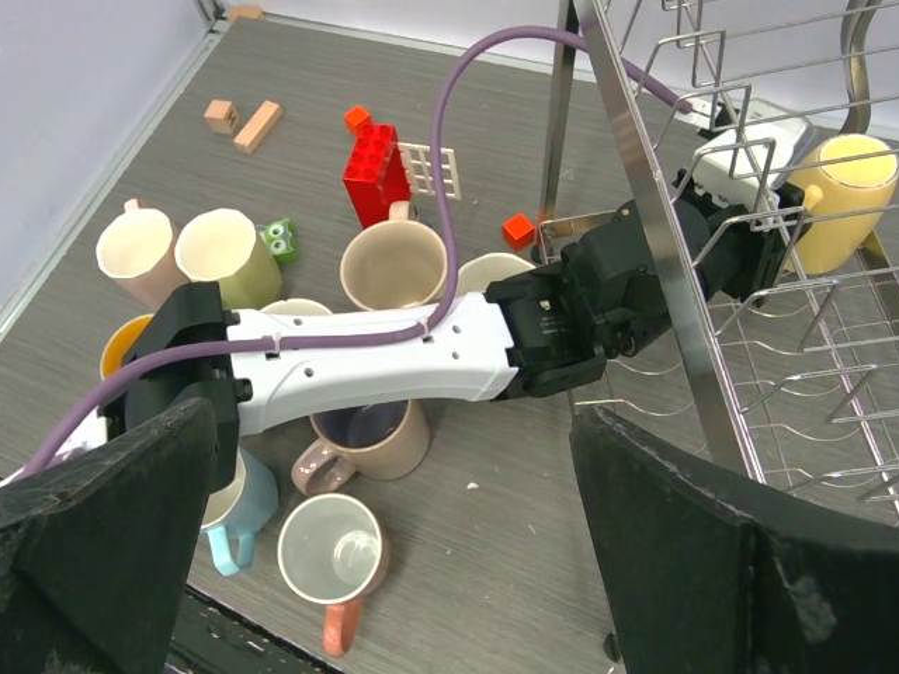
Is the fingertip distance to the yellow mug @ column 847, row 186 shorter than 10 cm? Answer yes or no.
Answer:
No.
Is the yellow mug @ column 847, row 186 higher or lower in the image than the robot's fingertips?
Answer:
Higher.
